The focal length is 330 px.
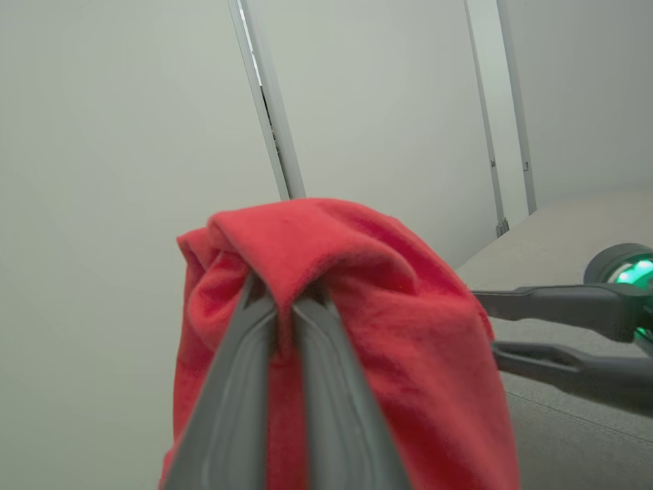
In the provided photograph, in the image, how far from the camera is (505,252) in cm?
83.3

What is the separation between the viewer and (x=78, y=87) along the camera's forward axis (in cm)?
49.3

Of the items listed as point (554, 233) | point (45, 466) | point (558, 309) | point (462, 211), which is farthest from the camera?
point (462, 211)

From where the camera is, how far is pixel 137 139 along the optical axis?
0.56 meters

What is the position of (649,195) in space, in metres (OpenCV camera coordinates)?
(0.883, -0.135, 0.957)

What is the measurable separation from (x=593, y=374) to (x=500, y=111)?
1.39 meters

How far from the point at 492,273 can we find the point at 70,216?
0.80 metres

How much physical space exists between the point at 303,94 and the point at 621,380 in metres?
0.81

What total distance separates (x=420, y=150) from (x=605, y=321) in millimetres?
1048

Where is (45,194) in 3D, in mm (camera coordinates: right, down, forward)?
(-442, -79, 472)

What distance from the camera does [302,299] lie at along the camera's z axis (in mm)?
83

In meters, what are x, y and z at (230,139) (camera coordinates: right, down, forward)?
(-0.203, -0.223, 0.683)

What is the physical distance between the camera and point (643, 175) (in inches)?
41.24

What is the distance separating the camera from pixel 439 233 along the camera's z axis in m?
1.24

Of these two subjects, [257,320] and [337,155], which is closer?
[257,320]

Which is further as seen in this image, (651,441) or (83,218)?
(83,218)

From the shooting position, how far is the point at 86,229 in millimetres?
513

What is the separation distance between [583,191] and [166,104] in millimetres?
1317

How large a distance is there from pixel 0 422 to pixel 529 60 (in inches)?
62.61

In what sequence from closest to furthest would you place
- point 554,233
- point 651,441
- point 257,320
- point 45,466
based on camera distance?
1. point 257,320
2. point 651,441
3. point 45,466
4. point 554,233

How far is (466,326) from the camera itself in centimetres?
10.2

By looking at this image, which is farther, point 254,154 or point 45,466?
point 254,154

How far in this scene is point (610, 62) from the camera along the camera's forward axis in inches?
38.22
